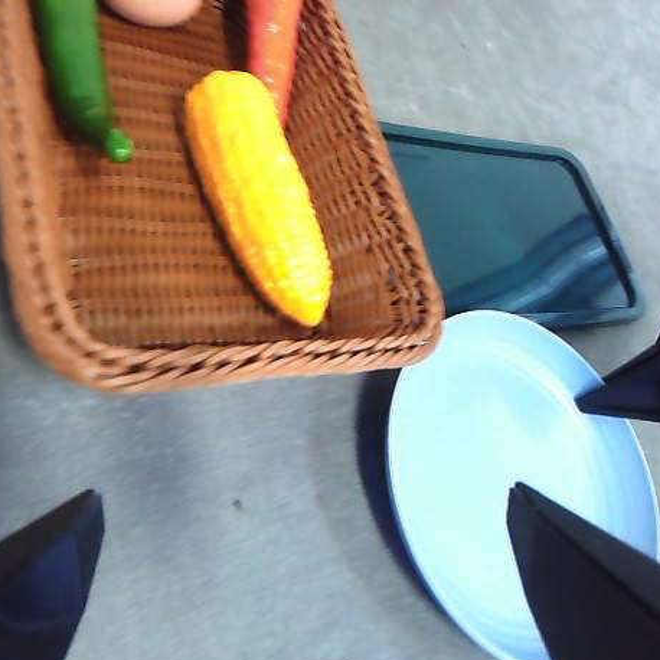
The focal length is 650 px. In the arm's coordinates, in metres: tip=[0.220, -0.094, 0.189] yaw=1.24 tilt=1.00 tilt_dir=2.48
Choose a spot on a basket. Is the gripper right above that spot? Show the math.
Basket: at (54, 258)
Going straight down, the gripper lands at: (108, 640)
Gap right in the image ≈ -0.054 m
Gap up in the image ≈ 0.116 m
Image right, in the arm's axes = (cos(yaw), sin(yaw)) = (cos(1.24), sin(1.24)) = (0.325, 0.946)
Image up, in the arm's axes = (-sin(yaw), cos(yaw)) = (-0.946, 0.325)
Move = gap right * image right + gap up * image up = -0.054 * (0.325, 0.946) + 0.116 * (-0.946, 0.325) = (-0.127, -0.013) m
New position = tip + move = (0.220, -0.094) + (-0.127, -0.013) = (0.093, -0.107) m
Distance to move = sqrt((-0.127)^2 + (-0.013)^2) = 0.128 m
Lined up (within 0.02 m)? 0.128 >= 0.02, so no
